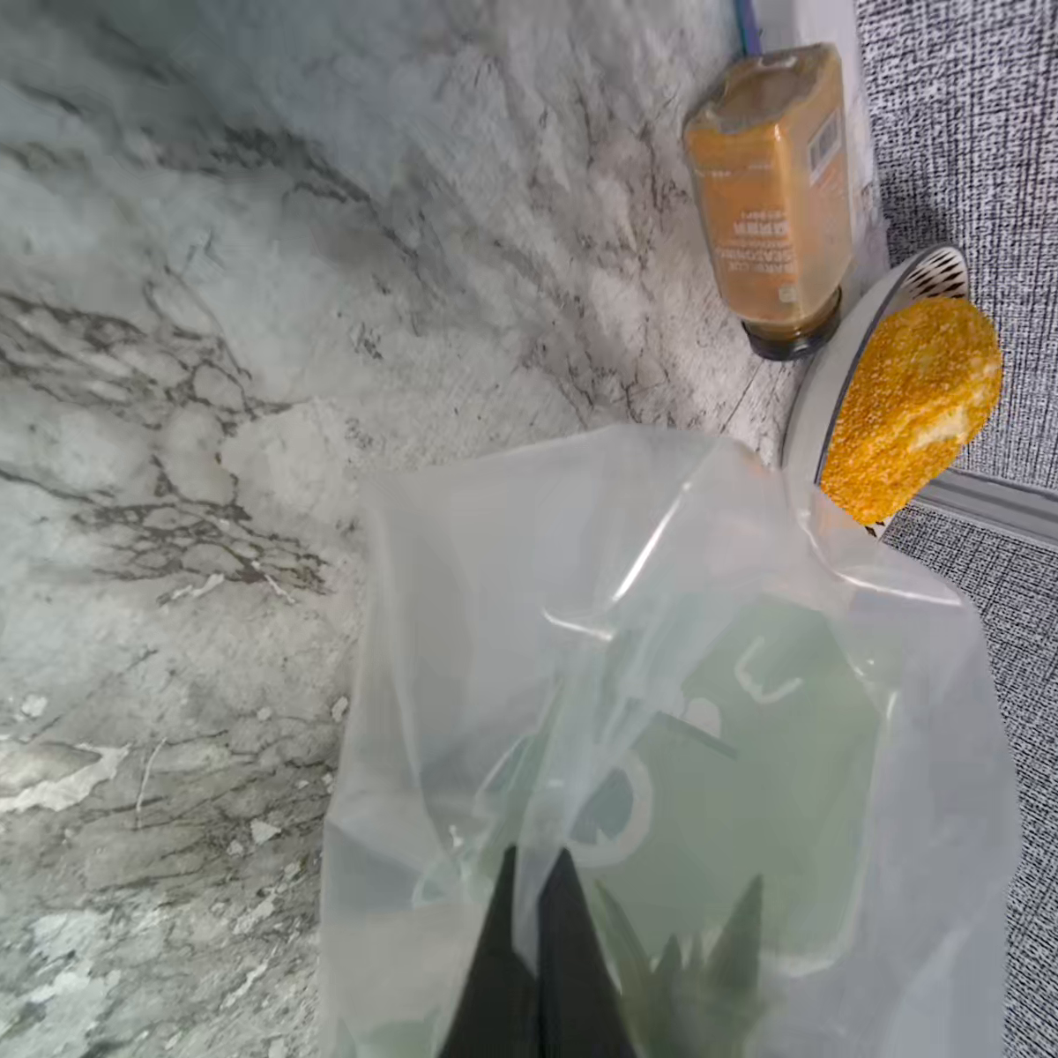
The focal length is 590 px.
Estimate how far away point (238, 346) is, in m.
0.15
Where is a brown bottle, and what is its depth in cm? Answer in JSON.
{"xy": [763, 134], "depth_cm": 20.2}
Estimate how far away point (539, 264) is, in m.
0.20
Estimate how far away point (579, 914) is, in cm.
7.7
